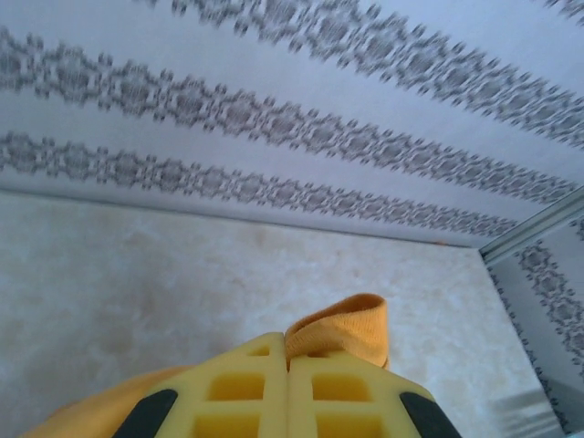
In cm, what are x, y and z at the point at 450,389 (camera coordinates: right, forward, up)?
(27.4, 59.2, -27.8)

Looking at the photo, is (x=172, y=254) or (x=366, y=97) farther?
(x=172, y=254)

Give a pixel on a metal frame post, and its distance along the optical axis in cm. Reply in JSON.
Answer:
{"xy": [538, 233], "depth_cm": 77.0}

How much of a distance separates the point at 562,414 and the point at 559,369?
8.5 centimetres

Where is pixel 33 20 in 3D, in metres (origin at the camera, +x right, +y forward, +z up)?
(-0.227, 0.319, 0.181)

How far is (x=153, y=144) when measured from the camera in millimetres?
458

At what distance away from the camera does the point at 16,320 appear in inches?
15.92

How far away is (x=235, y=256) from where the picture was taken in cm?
56.6

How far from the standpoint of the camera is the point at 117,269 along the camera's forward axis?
48.1cm

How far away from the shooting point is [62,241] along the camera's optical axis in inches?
18.58

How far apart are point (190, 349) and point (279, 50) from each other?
1.231ft

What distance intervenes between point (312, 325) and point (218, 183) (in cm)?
47.8

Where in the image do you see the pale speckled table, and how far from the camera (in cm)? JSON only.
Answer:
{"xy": [137, 274], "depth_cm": 48.9}

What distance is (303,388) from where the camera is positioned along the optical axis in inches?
2.59

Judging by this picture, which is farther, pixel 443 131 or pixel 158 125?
pixel 443 131

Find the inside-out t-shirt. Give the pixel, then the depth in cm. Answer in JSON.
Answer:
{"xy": [345, 327], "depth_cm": 8.1}

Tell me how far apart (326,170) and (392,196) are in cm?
15.8

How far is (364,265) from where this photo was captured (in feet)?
2.192

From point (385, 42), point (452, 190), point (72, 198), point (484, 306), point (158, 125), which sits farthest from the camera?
point (484, 306)

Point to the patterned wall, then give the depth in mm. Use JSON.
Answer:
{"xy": [274, 109], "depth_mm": 442}

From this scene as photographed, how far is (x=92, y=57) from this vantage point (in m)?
0.353
